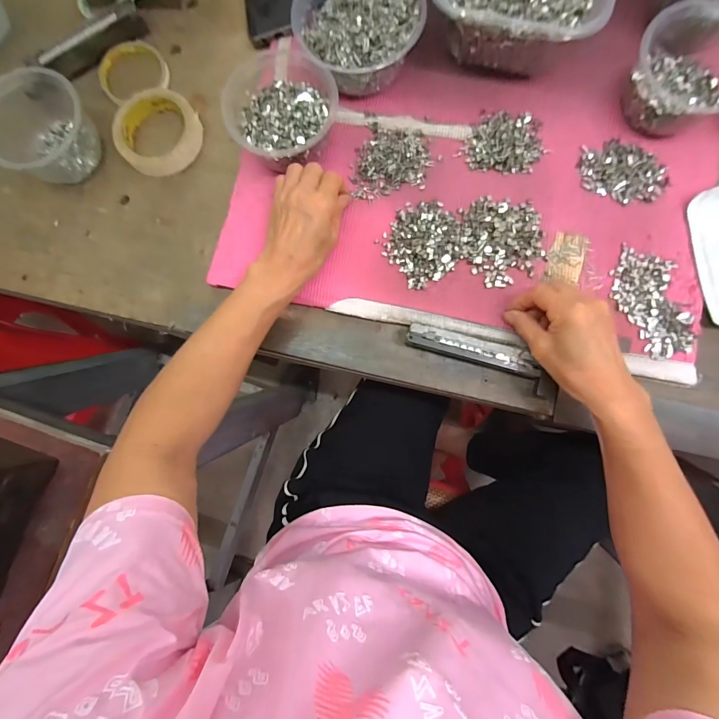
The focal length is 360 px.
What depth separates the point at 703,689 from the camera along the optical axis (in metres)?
0.255

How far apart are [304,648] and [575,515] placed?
46.8 centimetres

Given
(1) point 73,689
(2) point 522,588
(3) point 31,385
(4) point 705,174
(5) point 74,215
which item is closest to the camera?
(1) point 73,689

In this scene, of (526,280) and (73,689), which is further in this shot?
(526,280)

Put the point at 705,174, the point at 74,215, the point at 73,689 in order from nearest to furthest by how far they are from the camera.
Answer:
the point at 73,689
the point at 705,174
the point at 74,215

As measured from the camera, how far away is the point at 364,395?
1.934 feet

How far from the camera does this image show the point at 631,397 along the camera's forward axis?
29.2cm

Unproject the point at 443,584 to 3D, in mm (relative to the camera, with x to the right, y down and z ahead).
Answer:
(92, 245, 387)

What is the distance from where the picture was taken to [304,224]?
0.337 meters

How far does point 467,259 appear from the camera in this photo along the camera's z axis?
0.387 meters

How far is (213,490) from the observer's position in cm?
95.4

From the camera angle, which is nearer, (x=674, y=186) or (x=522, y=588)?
(x=674, y=186)

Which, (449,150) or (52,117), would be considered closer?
(449,150)

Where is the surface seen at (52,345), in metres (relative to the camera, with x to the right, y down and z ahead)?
(-0.722, -0.033, 0.838)

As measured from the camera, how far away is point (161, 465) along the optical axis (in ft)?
0.993

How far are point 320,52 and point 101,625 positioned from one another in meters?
0.492

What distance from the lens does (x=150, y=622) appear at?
197mm

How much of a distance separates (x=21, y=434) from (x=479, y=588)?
0.588 m

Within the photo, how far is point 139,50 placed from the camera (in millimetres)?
442

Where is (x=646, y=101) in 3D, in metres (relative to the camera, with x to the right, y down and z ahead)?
(0.293, -0.264, 0.363)

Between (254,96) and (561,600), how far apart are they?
1.306m

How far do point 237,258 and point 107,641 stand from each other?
336mm

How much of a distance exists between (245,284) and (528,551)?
53.4 cm
